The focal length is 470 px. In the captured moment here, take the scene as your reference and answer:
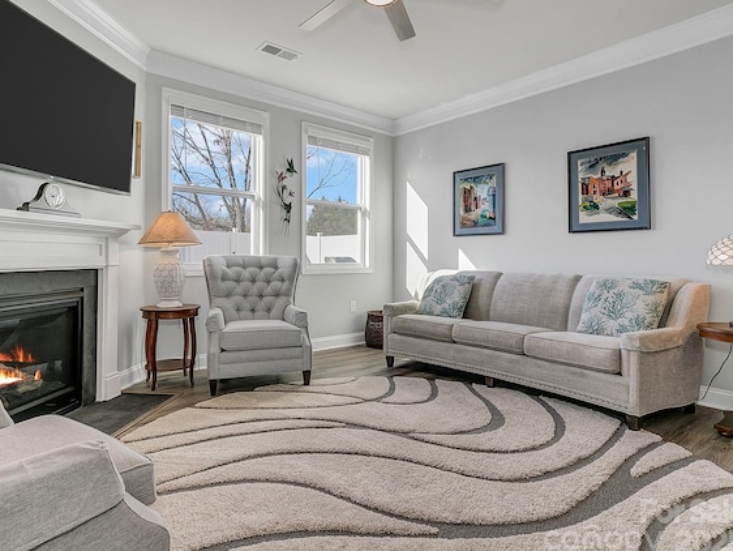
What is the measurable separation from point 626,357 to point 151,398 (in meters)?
3.09

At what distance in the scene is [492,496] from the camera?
1.91 m

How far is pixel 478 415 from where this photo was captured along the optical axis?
2.92m

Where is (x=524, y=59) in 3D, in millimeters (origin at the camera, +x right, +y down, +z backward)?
(1320, -1802, -3864)

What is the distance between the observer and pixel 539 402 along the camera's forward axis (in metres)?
3.22

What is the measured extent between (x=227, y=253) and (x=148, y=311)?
1118 mm

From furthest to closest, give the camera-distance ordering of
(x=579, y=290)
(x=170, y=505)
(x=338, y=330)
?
(x=338, y=330) → (x=579, y=290) → (x=170, y=505)

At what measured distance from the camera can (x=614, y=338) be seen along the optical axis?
3025mm

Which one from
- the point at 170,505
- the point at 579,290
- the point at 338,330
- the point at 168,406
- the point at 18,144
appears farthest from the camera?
the point at 338,330

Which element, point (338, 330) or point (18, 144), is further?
point (338, 330)

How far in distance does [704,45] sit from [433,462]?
134 inches

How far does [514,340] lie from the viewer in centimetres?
336

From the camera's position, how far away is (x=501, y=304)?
4.12 metres

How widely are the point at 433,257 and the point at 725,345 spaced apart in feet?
8.86

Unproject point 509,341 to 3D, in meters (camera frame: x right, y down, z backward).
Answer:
(1.03, 0.47, -3.39)

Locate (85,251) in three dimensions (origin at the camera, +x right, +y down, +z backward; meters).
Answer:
(-1.85, -0.16, -3.03)

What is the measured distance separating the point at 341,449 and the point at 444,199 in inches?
133

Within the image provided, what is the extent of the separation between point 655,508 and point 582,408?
4.27 feet

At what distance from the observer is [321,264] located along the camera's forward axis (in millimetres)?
5099

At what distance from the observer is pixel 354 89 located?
456cm

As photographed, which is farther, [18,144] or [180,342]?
[180,342]

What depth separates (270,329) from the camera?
3.40m
